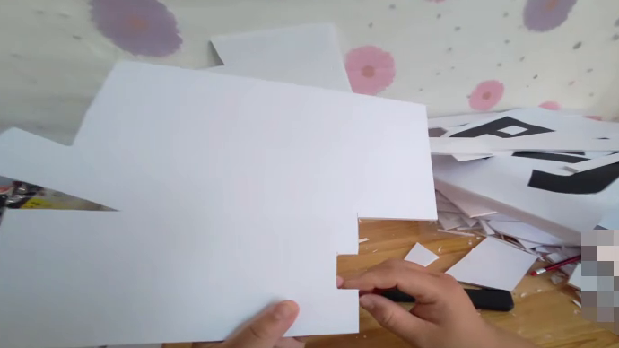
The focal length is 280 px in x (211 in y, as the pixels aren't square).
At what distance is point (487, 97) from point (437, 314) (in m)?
0.584

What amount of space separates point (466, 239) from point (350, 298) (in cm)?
26.5

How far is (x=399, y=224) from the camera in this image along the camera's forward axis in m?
0.415

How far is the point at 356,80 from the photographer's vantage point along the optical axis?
515 millimetres

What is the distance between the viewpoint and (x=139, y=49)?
0.502 metres

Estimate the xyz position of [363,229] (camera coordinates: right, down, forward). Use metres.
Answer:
(0.083, 0.116, 0.419)

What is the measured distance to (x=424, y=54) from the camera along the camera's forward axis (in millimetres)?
494

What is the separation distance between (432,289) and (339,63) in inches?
17.77

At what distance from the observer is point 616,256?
0.799 feet

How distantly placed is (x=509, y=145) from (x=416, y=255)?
10.39 inches

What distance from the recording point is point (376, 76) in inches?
20.25

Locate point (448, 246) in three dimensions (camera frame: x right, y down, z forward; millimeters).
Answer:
(195, 135, 351)

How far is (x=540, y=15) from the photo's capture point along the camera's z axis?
1.488 feet

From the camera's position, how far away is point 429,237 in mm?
374

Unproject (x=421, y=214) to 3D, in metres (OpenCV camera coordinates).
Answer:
(0.092, 0.044, 0.218)

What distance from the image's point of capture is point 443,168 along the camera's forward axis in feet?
1.292

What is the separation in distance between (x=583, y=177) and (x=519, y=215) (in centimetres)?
10.2
